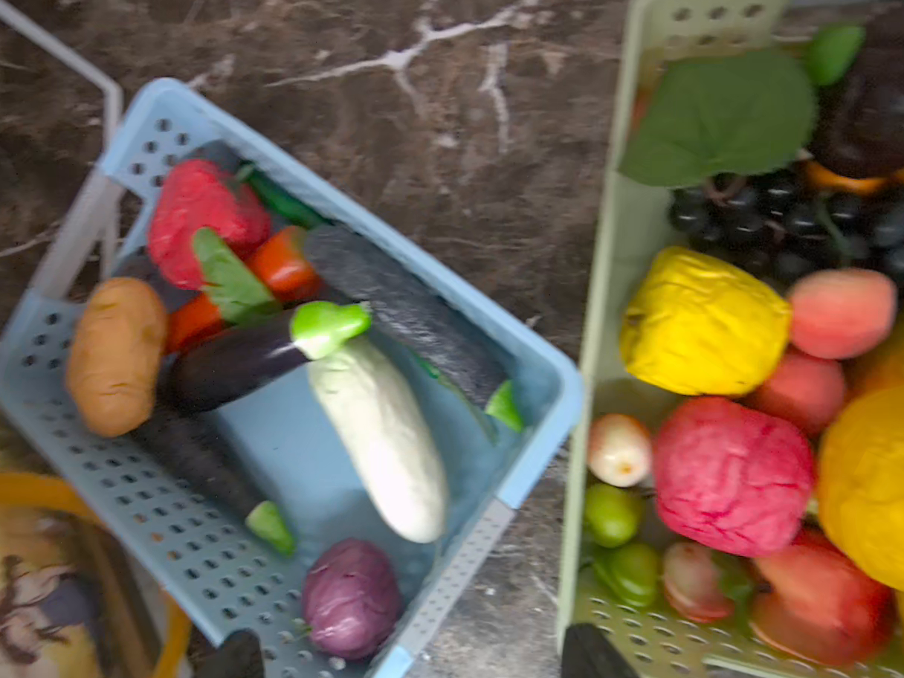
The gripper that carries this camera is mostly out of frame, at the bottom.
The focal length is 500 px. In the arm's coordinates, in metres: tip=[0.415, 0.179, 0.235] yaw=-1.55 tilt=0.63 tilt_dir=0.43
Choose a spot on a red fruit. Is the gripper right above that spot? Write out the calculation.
Red fruit: pixel (203, 198)
Where the gripper would land: (491, 521)
Gap right in the image ≈ -0.175 m
Gap up in the image ≈ 0.170 m
Image right, in the arm's axes = (cos(yaw), sin(yaw)) = (cos(-1.55), sin(-1.55)) = (0.021, -1.000)
Image up, in the arm's axes = (-sin(yaw), cos(yaw)) = (1.000, 0.021)
Move = gap right * image right + gap up * image up = -0.175 * (0.021, -1.000) + 0.170 * (1.000, 0.021) = (0.166, 0.179) m
Goal = tip + move = (0.415, 0.179) + (0.166, 0.179) = (0.581, 0.358) m
Length of the move = sqrt(0.166^2 + 0.179^2) = 0.244 m
Lined up (within 0.02 m)? 0.244 >= 0.02, so no
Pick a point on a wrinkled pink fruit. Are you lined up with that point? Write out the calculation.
Wrinkled pink fruit: pixel (734, 464)
Where the gripper would land: (491, 521)
Gap right in the image ≈ 0.105 m
Gap up in the image ≈ 0.024 m
Image right, in the arm's axes = (cos(yaw), sin(yaw)) = (cos(-1.55), sin(-1.55)) = (0.021, -1.000)
Image up, in the arm's axes = (-sin(yaw), cos(yaw)) = (1.000, 0.021)
Move = gap right * image right + gap up * image up = 0.105 * (0.021, -1.000) + 0.024 * (1.000, 0.021) = (0.026, -0.104) m
Goal = tip + move = (0.415, 0.179) + (0.026, -0.104) = (0.441, 0.075) m
Length of the move = sqrt(0.026^2 + (-0.104)^2) = 0.107 m
Lined up (within 0.02 m)? 0.107 >= 0.02, so no
